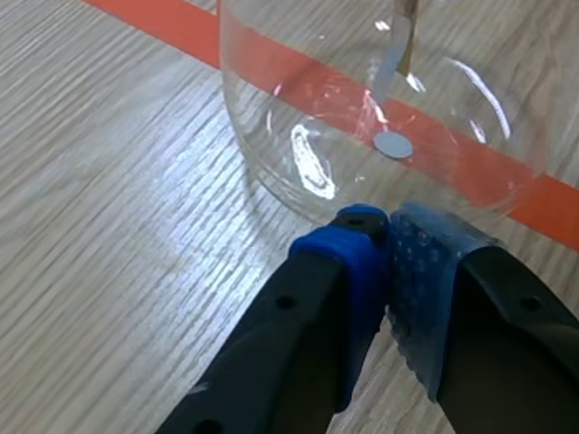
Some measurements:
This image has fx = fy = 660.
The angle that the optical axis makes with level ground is 59 degrees.
